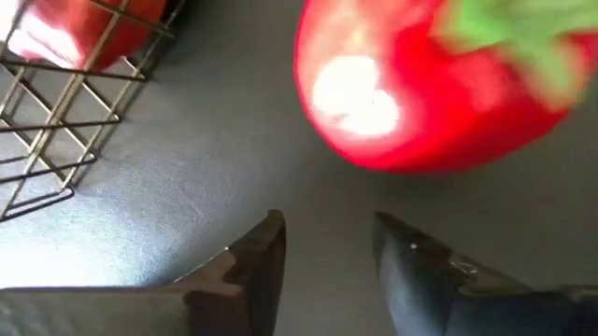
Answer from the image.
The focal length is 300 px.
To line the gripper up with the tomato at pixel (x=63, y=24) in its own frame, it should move 8.7 centimetres to the left and 6.7 centimetres up.
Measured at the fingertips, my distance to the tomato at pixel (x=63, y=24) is 11.0 centimetres.
